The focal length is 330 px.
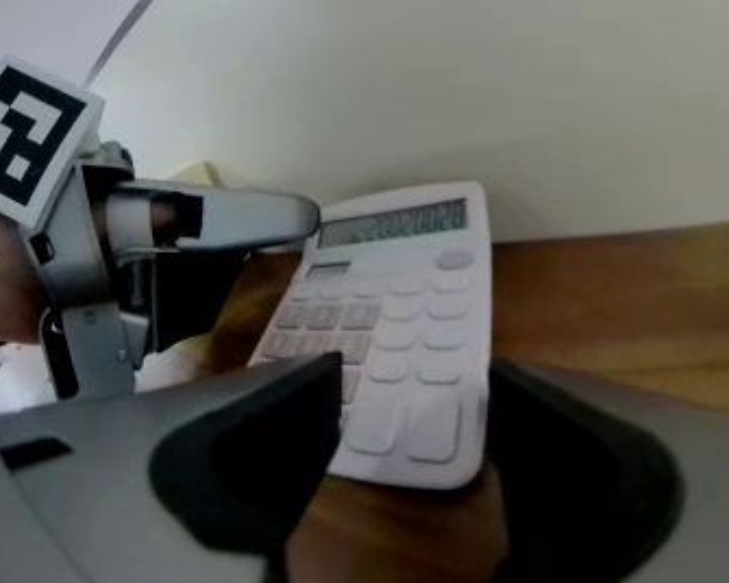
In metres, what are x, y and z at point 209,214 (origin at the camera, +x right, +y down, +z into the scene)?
(-0.077, -0.035, 0.155)

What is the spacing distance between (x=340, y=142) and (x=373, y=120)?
30mm

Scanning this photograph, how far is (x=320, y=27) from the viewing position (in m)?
0.148

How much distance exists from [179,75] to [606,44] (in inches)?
12.10

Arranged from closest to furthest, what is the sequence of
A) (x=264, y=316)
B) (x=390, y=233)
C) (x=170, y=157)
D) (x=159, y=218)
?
1. (x=159, y=218)
2. (x=390, y=233)
3. (x=264, y=316)
4. (x=170, y=157)

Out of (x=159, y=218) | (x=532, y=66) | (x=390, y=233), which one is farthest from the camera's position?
(x=390, y=233)

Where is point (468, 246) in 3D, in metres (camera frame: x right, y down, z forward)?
(0.053, -0.021, 0.160)

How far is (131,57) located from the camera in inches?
9.29

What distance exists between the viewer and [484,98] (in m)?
0.139

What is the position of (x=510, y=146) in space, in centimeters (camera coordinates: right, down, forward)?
(7.7, -7.4, 15.1)

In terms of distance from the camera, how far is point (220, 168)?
27.2 centimetres

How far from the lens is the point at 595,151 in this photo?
5.16 inches

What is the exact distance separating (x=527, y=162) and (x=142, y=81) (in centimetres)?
34.8

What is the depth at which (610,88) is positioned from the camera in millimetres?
107

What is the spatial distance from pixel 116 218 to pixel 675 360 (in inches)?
9.74

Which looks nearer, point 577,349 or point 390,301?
point 577,349

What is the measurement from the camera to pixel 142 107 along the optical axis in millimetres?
273

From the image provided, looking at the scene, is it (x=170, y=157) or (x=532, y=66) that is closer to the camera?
(x=532, y=66)

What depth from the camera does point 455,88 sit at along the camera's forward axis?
14.2 centimetres

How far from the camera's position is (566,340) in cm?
13.4

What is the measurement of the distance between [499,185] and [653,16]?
0.390 ft

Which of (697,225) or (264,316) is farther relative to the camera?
(264,316)

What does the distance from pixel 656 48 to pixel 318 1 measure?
0.591 feet
